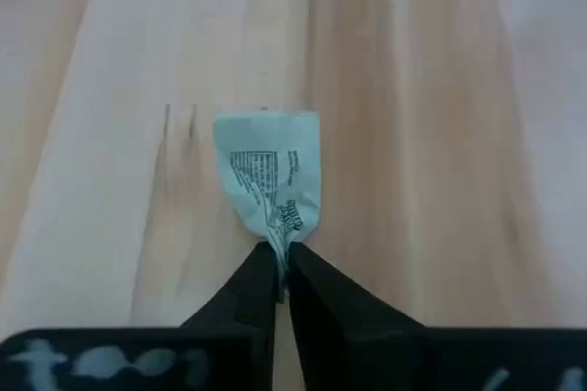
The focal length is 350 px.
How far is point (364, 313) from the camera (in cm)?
6.3
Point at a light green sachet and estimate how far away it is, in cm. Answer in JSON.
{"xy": [267, 140], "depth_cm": 10.6}
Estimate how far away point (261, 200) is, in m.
0.107
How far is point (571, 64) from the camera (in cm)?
13.6
